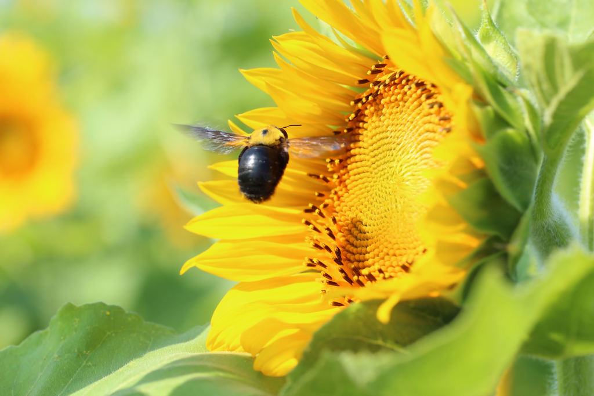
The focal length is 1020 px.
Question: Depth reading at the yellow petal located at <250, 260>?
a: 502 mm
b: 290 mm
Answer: b

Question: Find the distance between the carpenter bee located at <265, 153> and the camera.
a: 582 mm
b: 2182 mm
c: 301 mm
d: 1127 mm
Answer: c

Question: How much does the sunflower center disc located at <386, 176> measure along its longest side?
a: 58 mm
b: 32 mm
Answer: a

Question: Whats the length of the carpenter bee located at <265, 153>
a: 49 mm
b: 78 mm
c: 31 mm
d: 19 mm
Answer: a

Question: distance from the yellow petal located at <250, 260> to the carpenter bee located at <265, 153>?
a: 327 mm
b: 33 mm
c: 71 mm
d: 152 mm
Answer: b

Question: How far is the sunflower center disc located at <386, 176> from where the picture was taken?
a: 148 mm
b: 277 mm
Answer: b

